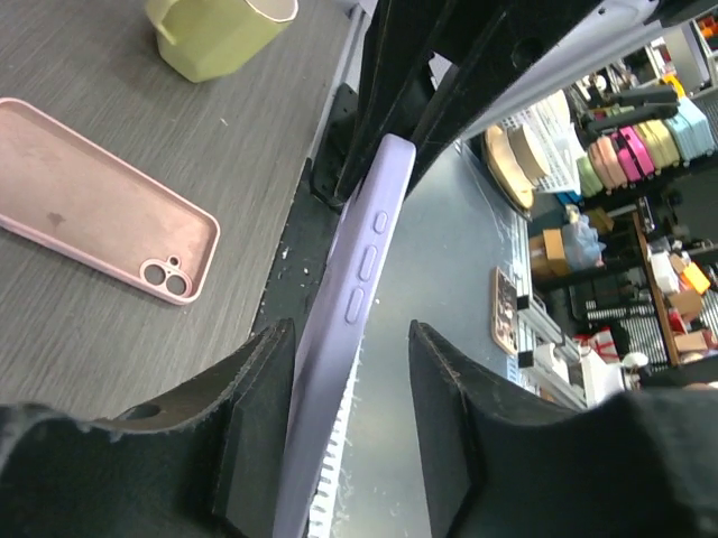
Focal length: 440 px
Q: If you stretched a string from pixel (699, 54) straight to pixel (229, 122), how long would it be in cm?
A: 90.4
Q: What's the distance to pixel (659, 61) from the camera position in cm?
A: 439.6
Q: Pixel (74, 54) to pixel (143, 56), how far in cm?
A: 5.7
